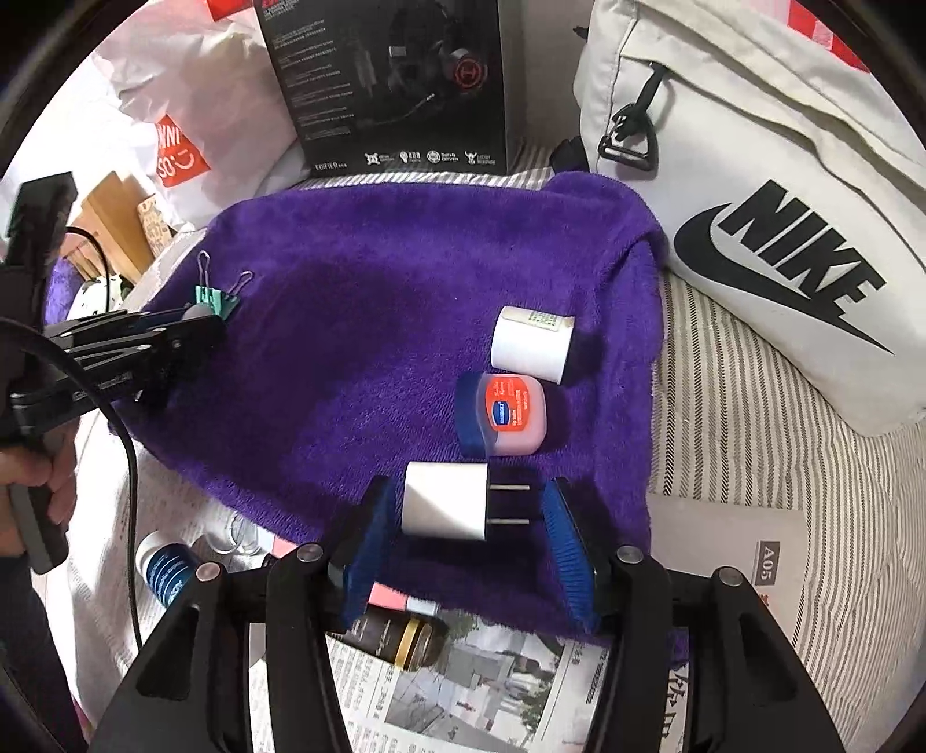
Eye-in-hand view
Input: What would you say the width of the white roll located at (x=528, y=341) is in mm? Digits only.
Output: 31
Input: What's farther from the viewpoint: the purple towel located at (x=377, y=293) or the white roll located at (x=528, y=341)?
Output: purple towel
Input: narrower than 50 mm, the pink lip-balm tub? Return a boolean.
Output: True
